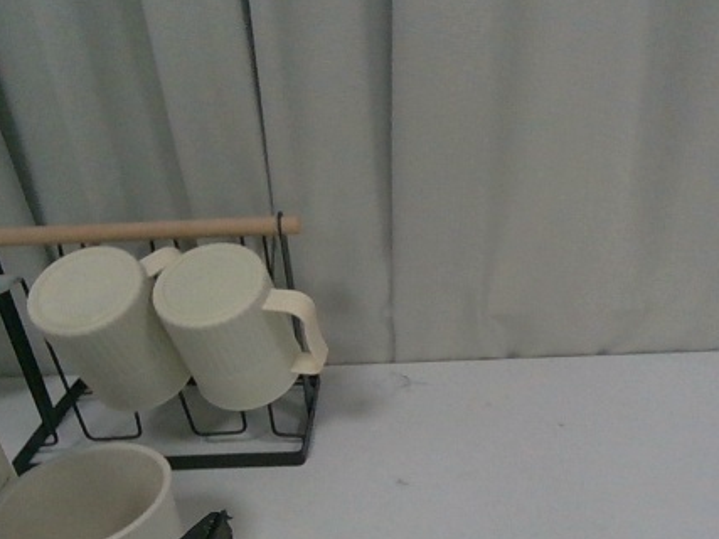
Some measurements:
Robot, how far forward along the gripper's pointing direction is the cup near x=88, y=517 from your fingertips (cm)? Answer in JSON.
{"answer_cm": 23.9}
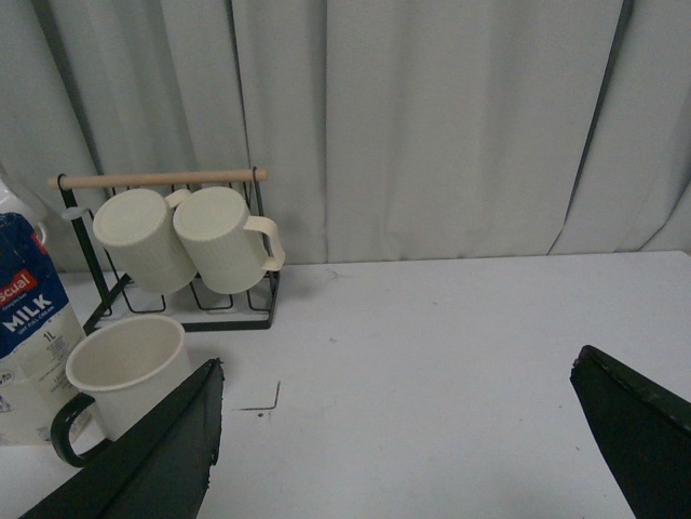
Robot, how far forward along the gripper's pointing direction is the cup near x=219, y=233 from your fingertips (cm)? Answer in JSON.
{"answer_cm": 30.5}
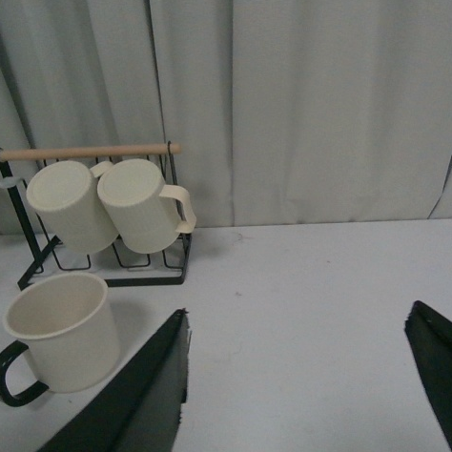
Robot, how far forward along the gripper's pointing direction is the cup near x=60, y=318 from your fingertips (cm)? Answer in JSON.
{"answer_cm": 23.6}
